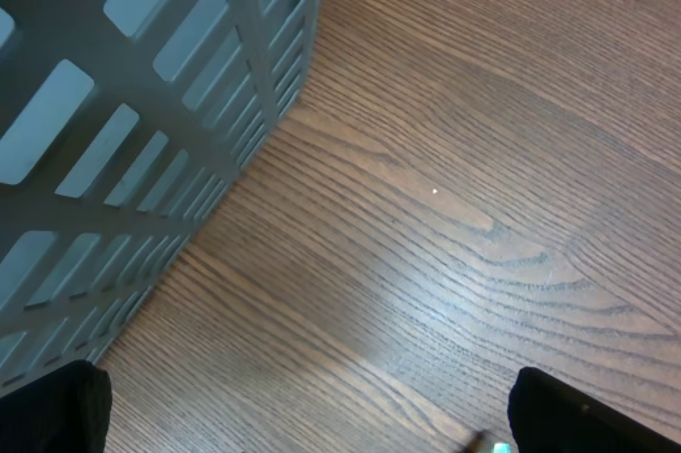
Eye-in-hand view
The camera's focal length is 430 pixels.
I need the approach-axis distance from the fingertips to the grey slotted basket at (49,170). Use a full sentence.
The grey slotted basket at (49,170) lies ahead of the gripper tips, along the gripper axis, by 0.028 metres.
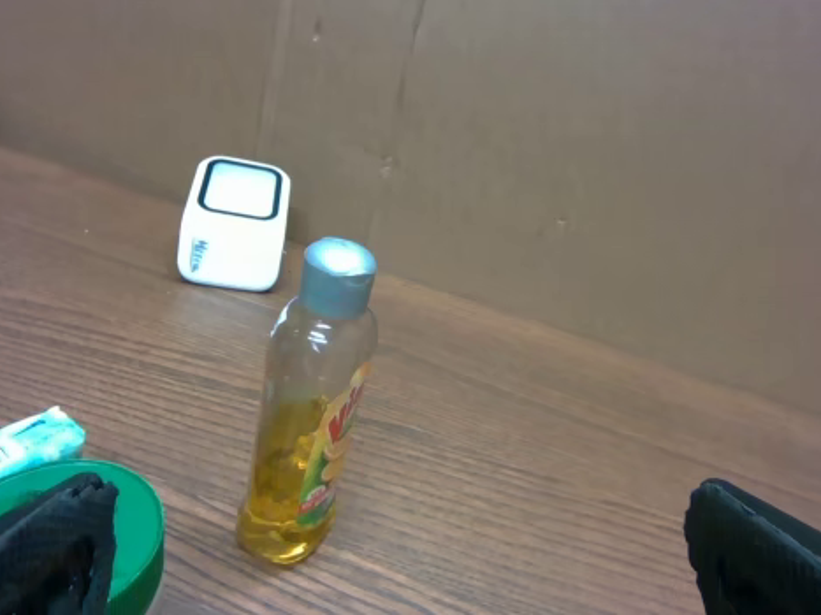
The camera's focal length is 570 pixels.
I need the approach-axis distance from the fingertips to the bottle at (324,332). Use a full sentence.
The bottle at (324,332) lies ahead of the gripper tips, along the gripper axis, by 0.139 metres.
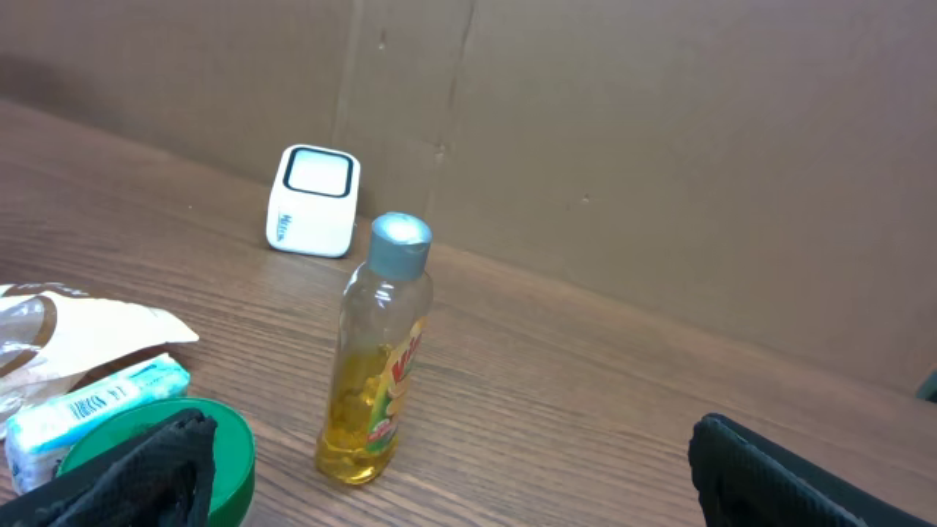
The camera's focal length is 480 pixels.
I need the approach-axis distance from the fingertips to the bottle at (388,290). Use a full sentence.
The bottle at (388,290) lies ahead of the gripper tips, along the gripper axis, by 0.139 metres.
